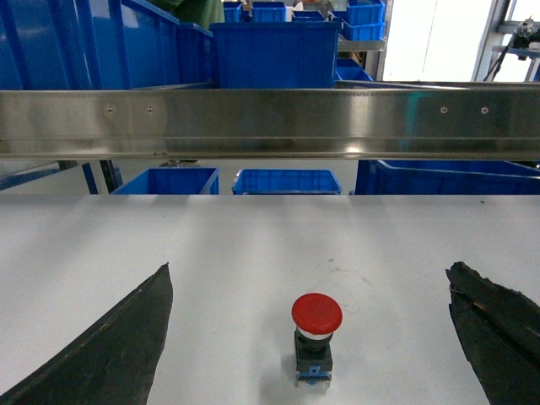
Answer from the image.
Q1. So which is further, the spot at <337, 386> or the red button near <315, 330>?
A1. the spot at <337, 386>

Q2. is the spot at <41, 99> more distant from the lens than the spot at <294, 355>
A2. yes

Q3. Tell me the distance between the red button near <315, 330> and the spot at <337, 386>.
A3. 7.4 cm

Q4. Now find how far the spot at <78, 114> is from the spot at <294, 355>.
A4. 42.7 cm

